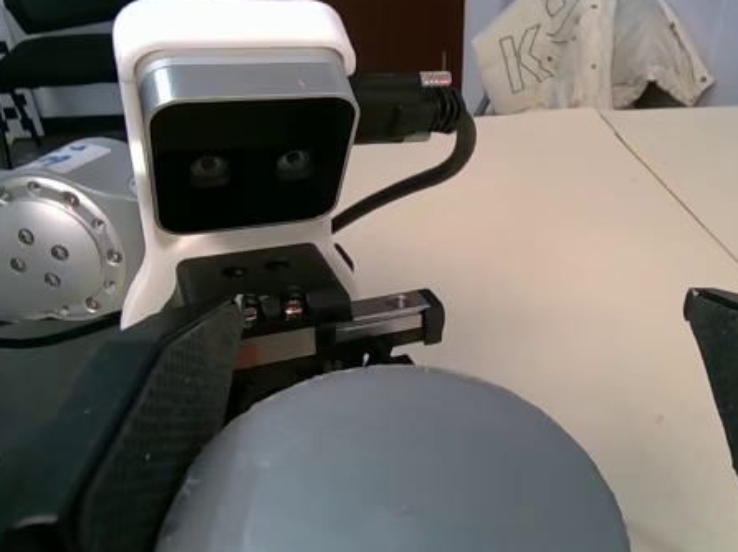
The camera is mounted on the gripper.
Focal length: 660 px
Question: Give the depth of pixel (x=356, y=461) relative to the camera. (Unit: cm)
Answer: 7.3 cm

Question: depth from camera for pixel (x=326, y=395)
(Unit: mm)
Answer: 78 mm

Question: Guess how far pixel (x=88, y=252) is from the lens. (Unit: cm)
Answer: 22.6 cm

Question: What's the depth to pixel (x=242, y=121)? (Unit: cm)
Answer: 12.7 cm

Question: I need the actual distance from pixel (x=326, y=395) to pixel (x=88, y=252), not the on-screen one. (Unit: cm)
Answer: 17.4 cm

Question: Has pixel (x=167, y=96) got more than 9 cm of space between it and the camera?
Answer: yes

